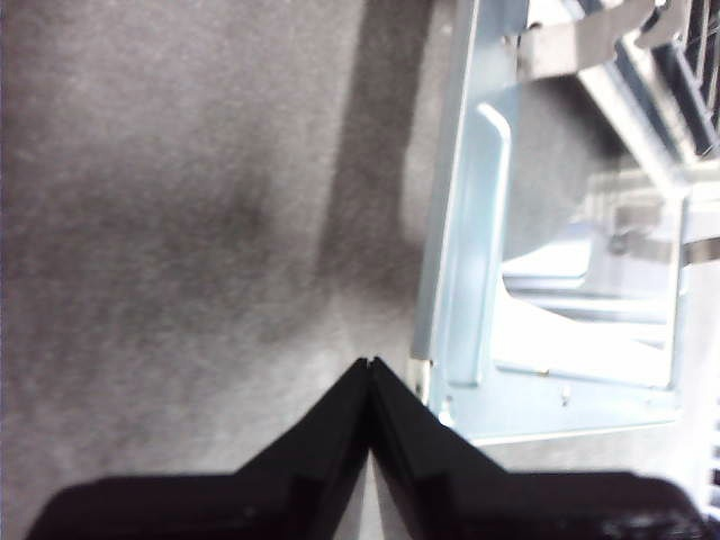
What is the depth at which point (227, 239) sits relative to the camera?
0.440 feet

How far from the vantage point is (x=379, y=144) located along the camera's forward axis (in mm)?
177

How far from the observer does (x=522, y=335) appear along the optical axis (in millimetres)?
168

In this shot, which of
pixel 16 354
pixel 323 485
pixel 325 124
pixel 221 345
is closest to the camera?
pixel 323 485

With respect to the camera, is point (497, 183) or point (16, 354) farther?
point (497, 183)

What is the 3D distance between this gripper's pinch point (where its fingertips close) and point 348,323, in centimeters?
4.8

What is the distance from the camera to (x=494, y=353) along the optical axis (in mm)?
147

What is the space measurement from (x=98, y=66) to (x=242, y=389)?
0.278 ft

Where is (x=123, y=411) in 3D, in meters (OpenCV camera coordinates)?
(-0.055, 0.032, 0.116)

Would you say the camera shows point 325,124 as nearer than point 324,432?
No

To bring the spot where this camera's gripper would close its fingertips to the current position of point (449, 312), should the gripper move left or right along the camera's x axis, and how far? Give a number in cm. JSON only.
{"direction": "right", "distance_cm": 1.9}

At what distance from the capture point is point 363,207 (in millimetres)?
173

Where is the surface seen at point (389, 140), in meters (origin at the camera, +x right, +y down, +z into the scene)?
(0.008, -0.047, 0.182)

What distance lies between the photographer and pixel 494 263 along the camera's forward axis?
142 millimetres

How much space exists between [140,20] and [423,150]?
0.359ft

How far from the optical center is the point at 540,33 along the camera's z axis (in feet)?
0.515

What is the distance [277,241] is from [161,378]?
0.048 metres

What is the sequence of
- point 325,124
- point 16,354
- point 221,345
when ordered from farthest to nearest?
point 325,124, point 221,345, point 16,354

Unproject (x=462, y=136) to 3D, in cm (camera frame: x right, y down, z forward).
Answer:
(2.4, -3.4, 13.1)

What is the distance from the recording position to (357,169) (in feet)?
0.557

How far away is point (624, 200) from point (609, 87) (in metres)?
0.136

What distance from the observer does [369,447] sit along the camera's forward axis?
4.52 inches

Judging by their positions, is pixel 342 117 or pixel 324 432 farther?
pixel 342 117

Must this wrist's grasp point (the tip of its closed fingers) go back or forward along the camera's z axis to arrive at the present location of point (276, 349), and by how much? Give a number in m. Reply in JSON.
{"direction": "forward", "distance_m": 0.024}

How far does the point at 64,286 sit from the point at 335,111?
0.093 m

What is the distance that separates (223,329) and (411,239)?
0.278 feet

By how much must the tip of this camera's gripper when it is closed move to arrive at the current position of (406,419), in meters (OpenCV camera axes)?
(0.006, -0.002, -0.027)
